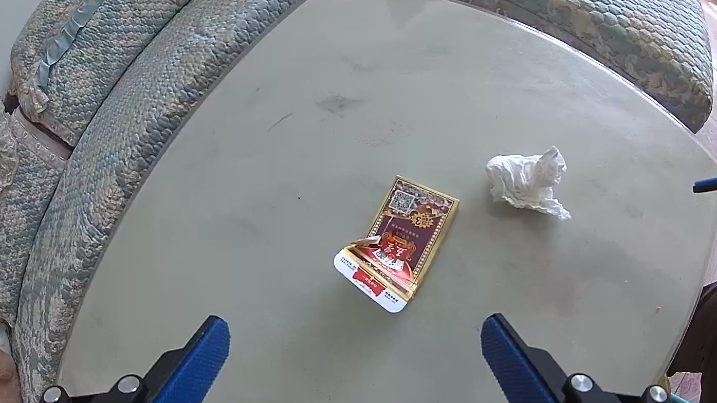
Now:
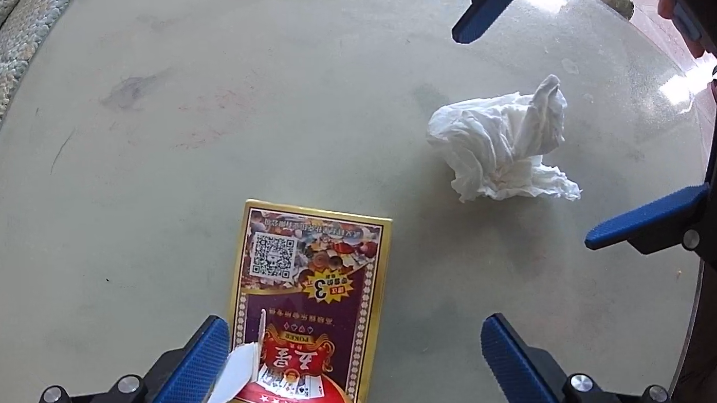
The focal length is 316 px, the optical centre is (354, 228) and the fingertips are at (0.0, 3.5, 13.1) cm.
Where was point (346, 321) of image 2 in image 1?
[425, 238]
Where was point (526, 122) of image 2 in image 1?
[534, 168]
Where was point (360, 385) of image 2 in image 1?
[420, 271]
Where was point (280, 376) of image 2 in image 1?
[385, 255]
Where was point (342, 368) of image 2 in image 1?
[415, 260]
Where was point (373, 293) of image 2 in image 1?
[441, 229]
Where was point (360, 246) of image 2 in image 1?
[441, 207]
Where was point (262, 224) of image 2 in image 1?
[401, 187]
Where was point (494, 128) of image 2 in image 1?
[518, 169]
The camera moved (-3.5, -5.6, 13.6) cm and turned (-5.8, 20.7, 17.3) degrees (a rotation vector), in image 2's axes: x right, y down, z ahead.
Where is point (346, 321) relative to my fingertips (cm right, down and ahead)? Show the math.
Match in image 1: (425, 238)
Lens distortion: small
Corrected for the turn = (425, 238) rotated by (5.8, -20.7, -17.3) degrees = (306, 202)
Disparity in y = 202 − 321 = -119 px
Pixels from centre = 202 − 228 = -26 px
Depth = (focal length × move down − pixels from centre × move ahead) / disparity = (316 × (-5.6) − (-26) × 13.6) / (-119) = (-1769.6 − (-353.6)) / (-119) = -1416 / (-119) = 11.9 cm
Right of the camera = (x − centre x) × depth / focal length = (346 − 354) × 11.9 / 316 = -0.3 cm
Down from the camera = (y − centre y) × depth / focal length = (321 − 228) × 11.9 / 316 = 3.5 cm
From the fingertips = (right, down, depth) − fingertips = (-0.3, 3.5, 11.9) − (0.0, 3.5, 13.1) = (-0.3, 0.0, -1.2) cm
Between the fingers? yes
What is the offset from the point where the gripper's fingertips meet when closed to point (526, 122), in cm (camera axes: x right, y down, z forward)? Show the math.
Match in image 1: (534, 168)
Lens distortion: too large to triangulate
Depth ≈ 11.2 cm
Right of the camera ≈ 7.1 cm
Down from the camera ≈ -4.4 cm
From the fingertips = (right, down, depth) − fingertips = (7.1, -4.4, 11.2) − (0.0, 3.5, 13.1) = (7.1, -7.9, -1.9) cm
Between the fingers? no
